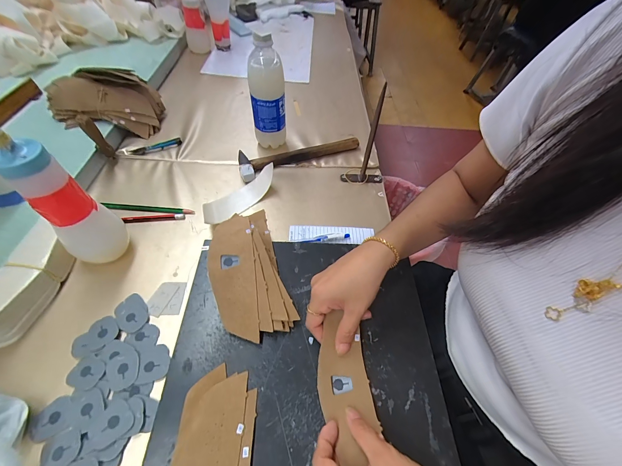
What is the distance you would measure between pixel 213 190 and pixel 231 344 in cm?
28.3

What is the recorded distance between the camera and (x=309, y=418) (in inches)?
11.13

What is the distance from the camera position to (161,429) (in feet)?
0.886

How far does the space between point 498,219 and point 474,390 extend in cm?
19.2

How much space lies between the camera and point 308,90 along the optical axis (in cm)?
74.2

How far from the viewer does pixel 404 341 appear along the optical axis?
0.336m

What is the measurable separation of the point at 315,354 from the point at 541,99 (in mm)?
323

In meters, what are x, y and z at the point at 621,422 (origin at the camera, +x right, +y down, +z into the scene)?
(0.176, 0.108, 0.155)

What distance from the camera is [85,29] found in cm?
69.9

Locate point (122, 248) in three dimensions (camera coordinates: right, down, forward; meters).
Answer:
(-0.280, 0.023, 0.406)

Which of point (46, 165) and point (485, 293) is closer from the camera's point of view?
point (485, 293)

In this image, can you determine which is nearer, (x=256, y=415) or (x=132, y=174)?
(x=256, y=415)

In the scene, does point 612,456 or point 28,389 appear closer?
point 612,456

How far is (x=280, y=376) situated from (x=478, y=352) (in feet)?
0.709

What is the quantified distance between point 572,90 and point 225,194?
45.4 cm

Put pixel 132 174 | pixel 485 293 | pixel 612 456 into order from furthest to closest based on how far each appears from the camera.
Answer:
pixel 132 174 > pixel 485 293 > pixel 612 456

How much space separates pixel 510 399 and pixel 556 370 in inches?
4.46

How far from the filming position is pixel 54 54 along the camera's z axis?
66.7 cm

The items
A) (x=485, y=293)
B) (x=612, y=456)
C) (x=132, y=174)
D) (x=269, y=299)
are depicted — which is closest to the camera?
(x=612, y=456)

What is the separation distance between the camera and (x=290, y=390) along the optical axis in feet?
0.975

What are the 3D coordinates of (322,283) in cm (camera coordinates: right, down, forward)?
(1.3, 5.6, 30.2)

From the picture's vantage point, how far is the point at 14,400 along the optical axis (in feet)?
0.908

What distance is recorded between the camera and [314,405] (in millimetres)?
290
